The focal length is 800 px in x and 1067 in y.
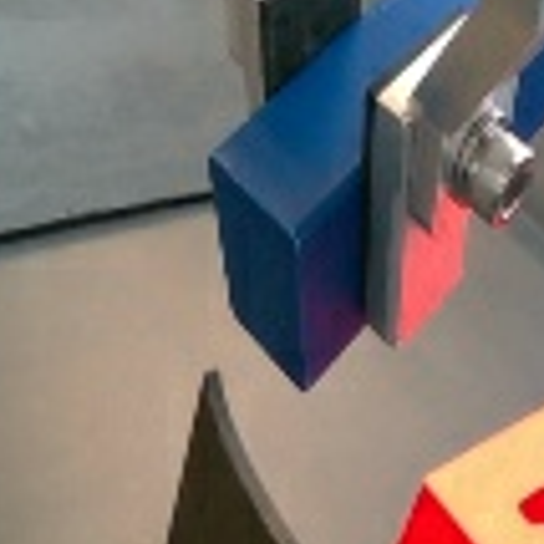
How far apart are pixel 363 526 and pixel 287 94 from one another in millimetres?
243

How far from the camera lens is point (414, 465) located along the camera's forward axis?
393mm

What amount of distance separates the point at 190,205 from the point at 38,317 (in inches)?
5.15

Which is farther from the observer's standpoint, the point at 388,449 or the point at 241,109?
the point at 241,109

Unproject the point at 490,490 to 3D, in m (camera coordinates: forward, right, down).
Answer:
(0.316, 0.090, 0.067)

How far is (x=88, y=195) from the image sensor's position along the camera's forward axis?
440 mm

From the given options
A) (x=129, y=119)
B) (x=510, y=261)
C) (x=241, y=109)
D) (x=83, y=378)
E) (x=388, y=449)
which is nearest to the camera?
(x=83, y=378)

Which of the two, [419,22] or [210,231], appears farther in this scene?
[210,231]

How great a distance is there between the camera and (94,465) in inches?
13.09

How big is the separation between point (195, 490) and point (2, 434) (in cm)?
9.6

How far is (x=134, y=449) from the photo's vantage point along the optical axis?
345 millimetres

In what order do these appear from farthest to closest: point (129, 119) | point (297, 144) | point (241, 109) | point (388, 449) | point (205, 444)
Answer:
point (241, 109) → point (129, 119) → point (388, 449) → point (205, 444) → point (297, 144)

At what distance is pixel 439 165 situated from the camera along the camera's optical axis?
11.9 cm

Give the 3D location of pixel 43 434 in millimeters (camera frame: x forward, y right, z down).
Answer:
(336, -96, 52)

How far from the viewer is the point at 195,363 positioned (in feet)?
1.293

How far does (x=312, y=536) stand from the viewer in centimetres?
34.2

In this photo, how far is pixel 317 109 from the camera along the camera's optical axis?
139 mm

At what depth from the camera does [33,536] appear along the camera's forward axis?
0.987ft

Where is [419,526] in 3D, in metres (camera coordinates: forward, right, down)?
(0.314, 0.060, 0.077)

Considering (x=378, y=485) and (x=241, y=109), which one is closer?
(x=378, y=485)

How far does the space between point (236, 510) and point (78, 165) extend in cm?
21.9

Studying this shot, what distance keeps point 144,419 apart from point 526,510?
0.560ft

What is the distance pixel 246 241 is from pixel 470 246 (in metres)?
0.453
